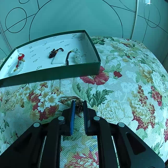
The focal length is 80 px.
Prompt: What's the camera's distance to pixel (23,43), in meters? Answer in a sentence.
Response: From where the picture was taken, pixel (23,43) is about 0.294 m away.

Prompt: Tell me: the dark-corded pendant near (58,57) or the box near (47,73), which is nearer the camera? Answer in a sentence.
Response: Comparing how far the dark-corded pendant near (58,57) and the box near (47,73) are from the camera, the nearer is the box.

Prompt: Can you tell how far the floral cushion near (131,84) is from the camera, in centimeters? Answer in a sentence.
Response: From the viewpoint of this photo, the floral cushion near (131,84) is 15.3 cm away.

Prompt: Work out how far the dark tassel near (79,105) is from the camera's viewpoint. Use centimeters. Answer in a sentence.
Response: From the lens, the dark tassel near (79,105) is about 12.8 cm away.

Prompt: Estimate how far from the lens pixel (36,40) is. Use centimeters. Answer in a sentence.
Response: The distance from the camera to pixel (36,40) is 25.0 cm.

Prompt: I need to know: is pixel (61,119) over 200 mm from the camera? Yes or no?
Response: No

